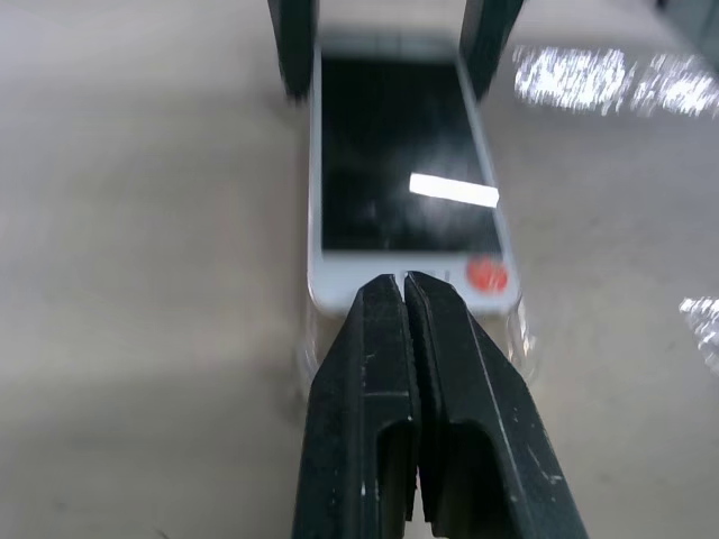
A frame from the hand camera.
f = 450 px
The distance from the camera to point <381, 263> is 4.5 inches.
Point <474, 142> has a depth from the camera of 5.6 inches.
In this photo, of point <183, 405> and point <679, 256>, the one closer to the camera is point <183, 405>.
Point <474, 142> and point <434, 158> are 0.7 inches apart.
The range from the camera to point <434, 158> is 5.4 inches.
Measured in 3D, the distance from point <569, 49> to point <17, 407> is 10.7 inches.
Of point <17, 407> and point <569, 49>, the one with the larger depth is point <569, 49>.
